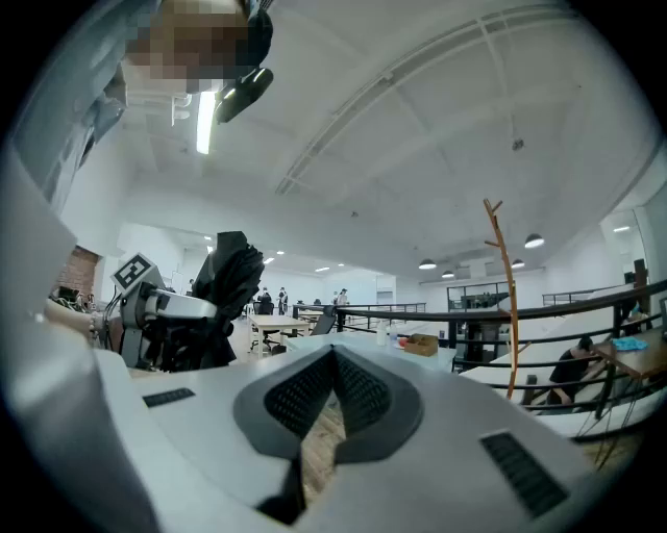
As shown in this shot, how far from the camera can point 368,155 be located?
8.175 ft

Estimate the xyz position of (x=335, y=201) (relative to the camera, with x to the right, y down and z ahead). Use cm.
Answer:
(-2.0, -162.8, 372.3)

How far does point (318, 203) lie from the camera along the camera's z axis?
148.64 inches

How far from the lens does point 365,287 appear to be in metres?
5.759

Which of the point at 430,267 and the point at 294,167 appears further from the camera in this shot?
the point at 430,267

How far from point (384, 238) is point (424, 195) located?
190.3 centimetres

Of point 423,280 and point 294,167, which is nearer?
point 294,167

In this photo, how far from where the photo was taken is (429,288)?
616.5cm

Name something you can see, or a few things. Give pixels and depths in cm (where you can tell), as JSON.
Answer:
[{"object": "wooden coat stand", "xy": [513, 306]}, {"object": "umbrella", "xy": [224, 281], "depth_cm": 18.3}]

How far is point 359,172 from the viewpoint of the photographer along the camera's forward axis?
2.893 meters

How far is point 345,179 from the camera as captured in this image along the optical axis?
308.2 centimetres

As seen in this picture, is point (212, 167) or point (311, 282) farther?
point (311, 282)

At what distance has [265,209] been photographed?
3.224 meters

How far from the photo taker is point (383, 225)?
4620 millimetres

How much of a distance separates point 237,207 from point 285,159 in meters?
1.491

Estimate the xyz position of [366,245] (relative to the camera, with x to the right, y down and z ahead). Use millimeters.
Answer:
(923, -656, 4668)

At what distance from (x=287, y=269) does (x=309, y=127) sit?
178.64 inches

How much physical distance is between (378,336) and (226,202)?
3674 mm
